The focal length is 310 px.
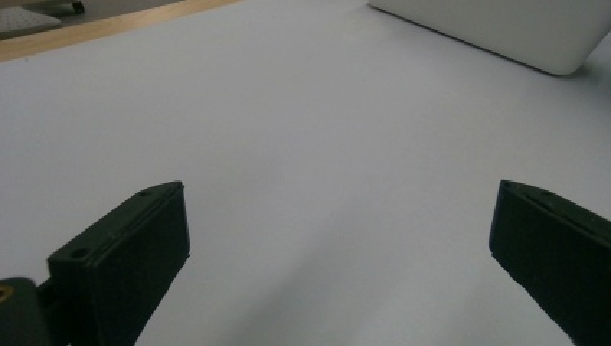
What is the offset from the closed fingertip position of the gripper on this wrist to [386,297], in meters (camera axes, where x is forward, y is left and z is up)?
(0.042, -0.031, -0.055)

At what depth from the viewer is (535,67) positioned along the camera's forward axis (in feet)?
1.10

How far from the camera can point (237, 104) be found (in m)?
0.26

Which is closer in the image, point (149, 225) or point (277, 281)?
point (149, 225)

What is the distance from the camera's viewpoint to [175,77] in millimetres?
277

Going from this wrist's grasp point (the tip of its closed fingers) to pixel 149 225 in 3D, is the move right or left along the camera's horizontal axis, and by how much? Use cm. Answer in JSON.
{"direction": "left", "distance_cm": 4.5}

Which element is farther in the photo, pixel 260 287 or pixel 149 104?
pixel 149 104

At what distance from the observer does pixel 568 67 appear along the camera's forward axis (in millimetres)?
319

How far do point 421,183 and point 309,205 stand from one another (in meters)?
0.08

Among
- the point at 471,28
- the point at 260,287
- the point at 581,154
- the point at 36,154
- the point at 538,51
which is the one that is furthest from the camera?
the point at 471,28

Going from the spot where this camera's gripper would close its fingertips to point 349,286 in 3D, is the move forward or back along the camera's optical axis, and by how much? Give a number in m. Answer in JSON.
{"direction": "forward", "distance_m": 0.045}

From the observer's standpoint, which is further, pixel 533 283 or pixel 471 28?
pixel 471 28

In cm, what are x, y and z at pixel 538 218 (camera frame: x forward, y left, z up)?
(7.4, -5.6, -1.1)

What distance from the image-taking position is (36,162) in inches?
7.84

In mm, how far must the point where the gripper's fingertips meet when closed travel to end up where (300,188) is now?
88

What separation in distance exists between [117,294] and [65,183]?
0.557 feet

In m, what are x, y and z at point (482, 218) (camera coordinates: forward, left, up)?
(0.195, -0.110, -0.028)

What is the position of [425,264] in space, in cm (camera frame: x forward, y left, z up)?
(17.0, -6.5, -5.0)

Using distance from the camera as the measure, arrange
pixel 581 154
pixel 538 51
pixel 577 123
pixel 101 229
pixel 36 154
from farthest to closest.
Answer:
pixel 538 51, pixel 577 123, pixel 581 154, pixel 36 154, pixel 101 229

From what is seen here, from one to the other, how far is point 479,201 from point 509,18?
0.24 meters

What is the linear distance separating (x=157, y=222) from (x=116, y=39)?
325 mm

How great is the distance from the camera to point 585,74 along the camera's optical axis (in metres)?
0.34

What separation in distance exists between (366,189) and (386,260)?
5.0cm

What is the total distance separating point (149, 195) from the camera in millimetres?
80

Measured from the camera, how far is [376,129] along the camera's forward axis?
0.25 meters

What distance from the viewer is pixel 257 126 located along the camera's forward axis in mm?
240
